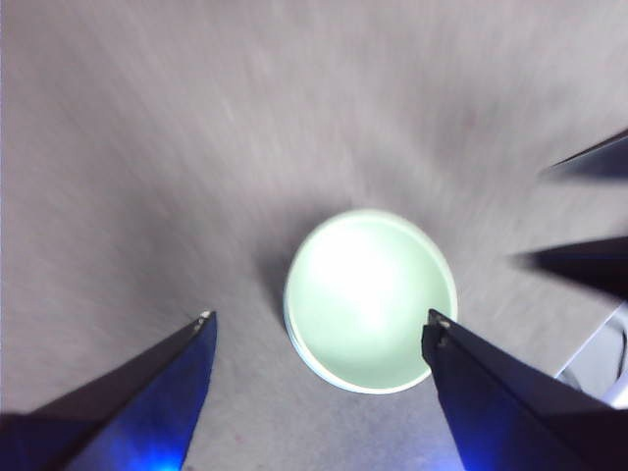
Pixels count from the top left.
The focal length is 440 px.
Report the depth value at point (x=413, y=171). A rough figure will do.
about 50 cm

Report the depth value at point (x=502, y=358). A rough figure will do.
about 9 cm

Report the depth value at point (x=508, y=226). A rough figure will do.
about 49 cm

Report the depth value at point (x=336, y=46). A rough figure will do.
about 55 cm

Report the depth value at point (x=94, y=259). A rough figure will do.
about 42 cm

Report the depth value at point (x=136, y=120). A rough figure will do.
about 48 cm

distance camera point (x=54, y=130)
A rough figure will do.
about 46 cm

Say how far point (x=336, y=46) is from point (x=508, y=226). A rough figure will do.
about 30 cm

